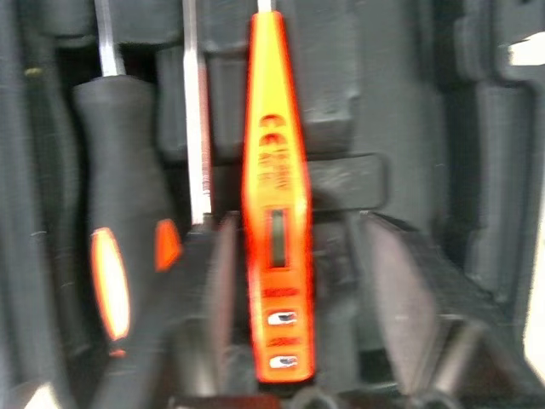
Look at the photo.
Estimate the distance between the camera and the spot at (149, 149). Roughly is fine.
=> 91 mm
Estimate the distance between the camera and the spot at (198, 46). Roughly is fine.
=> 89 mm
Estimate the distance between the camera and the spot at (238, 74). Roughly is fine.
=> 91 mm
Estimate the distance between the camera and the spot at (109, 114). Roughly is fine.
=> 86 mm
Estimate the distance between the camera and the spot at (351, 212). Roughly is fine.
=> 110 mm
